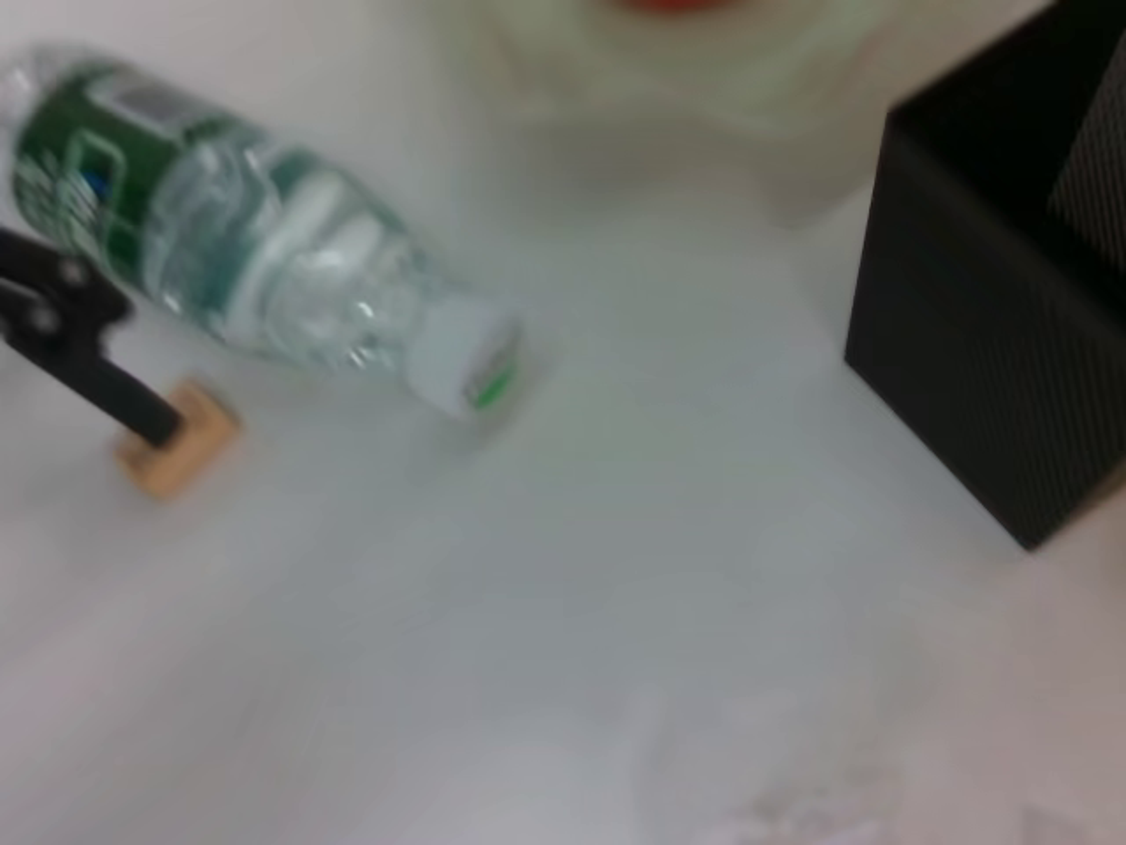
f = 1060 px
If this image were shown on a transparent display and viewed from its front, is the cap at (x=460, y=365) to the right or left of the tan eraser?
right
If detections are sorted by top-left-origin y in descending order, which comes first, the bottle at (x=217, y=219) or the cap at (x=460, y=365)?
the cap
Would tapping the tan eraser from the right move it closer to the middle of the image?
no
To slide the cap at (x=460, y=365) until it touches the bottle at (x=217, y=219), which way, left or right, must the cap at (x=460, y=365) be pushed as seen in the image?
left
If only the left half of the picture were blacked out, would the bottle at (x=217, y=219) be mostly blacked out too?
yes
